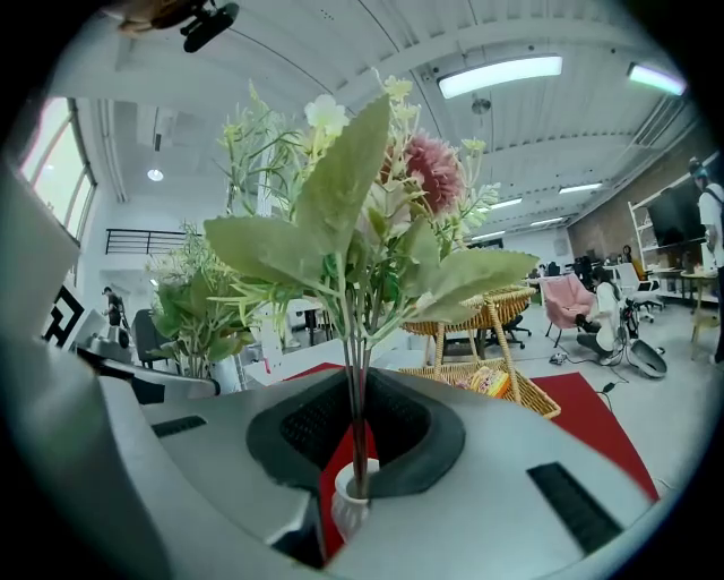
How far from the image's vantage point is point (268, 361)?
0.508 m

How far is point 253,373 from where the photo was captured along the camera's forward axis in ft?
2.508

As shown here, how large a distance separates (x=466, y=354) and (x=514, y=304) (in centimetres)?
172.5

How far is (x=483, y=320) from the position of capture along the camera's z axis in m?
0.179

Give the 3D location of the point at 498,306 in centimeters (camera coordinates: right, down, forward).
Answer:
(15.9, 2.5, 16.9)

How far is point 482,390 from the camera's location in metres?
0.237

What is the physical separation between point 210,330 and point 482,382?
1.363ft

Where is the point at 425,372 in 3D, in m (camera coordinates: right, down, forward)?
(0.150, 0.206, 0.367)

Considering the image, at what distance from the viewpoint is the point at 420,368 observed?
37.7 cm

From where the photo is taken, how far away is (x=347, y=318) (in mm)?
106

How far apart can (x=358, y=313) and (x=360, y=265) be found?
30mm

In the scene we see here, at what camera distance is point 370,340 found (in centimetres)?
10.8

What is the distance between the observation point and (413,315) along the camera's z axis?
0.350ft

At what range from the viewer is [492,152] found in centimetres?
181.7

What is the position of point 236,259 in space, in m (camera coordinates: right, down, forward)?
(-0.068, -0.014, 0.080)
